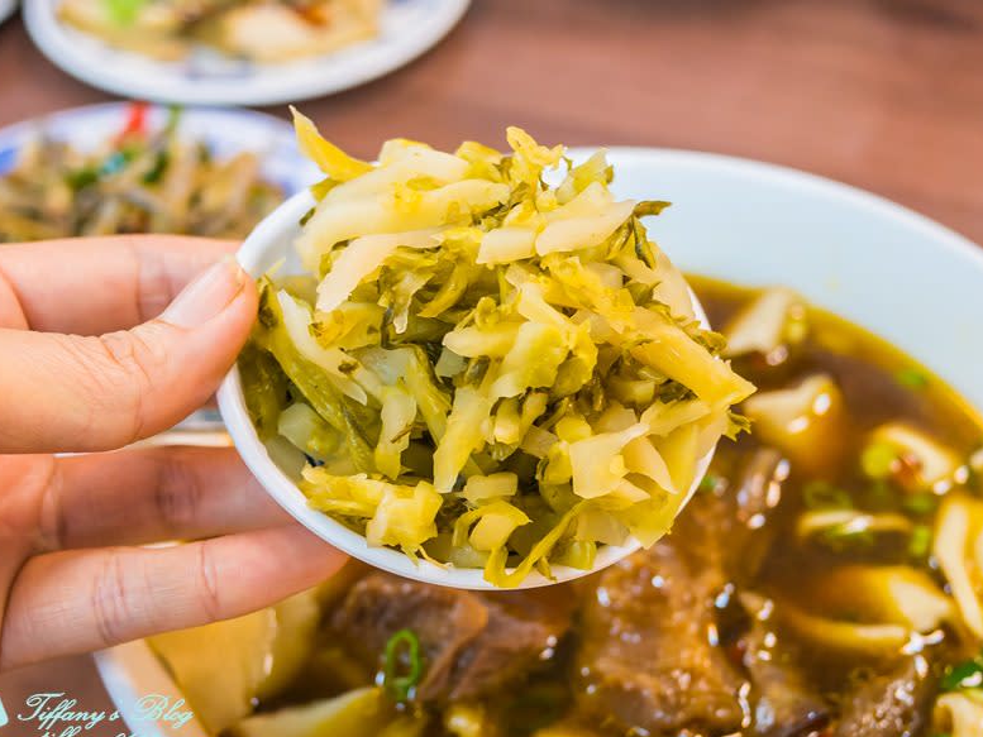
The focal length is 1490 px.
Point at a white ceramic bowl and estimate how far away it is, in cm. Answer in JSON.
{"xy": [286, 487], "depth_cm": 22.5}
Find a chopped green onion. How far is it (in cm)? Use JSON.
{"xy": [394, 661], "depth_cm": 28.2}
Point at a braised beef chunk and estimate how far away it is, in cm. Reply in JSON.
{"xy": [456, 631], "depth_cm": 28.1}
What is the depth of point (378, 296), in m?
0.224
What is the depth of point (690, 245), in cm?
33.2
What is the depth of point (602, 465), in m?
0.209
